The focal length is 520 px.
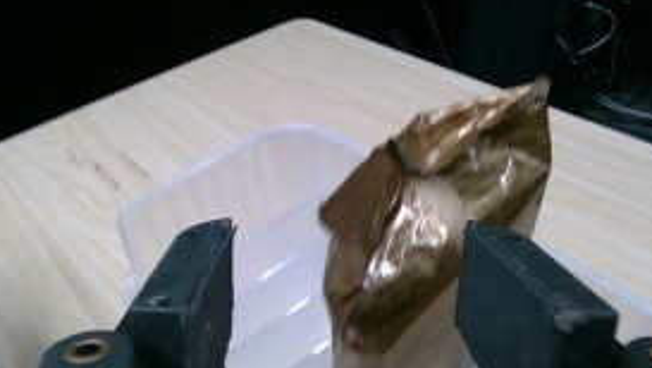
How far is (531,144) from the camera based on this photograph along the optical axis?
0.522 feet

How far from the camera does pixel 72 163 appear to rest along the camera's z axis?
1.500ft

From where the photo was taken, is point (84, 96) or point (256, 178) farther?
point (84, 96)

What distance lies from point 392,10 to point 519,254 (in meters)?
1.513

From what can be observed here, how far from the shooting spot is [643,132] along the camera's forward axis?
151.8 centimetres

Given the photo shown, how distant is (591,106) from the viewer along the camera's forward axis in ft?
5.284

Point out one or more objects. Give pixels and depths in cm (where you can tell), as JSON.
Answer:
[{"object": "crinkled golden-brown pouch", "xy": [435, 280], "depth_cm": 13.6}, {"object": "clear plastic bin", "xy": [185, 194]}]

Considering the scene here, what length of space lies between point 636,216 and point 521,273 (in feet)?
1.119

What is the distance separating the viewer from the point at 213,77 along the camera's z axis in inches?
22.23

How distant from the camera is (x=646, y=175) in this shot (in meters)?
0.399

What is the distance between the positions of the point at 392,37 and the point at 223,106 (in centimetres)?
111.0

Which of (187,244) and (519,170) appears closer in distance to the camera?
(187,244)

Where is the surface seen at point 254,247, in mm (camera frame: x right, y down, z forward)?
(-47, 42, 338)

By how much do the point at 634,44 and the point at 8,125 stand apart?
1.667 meters

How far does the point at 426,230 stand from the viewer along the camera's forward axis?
0.137 metres

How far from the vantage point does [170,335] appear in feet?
0.217

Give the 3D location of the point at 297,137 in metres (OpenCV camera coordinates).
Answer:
(-0.018, -0.027, 0.312)

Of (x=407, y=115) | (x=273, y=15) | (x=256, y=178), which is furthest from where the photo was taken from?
(x=273, y=15)
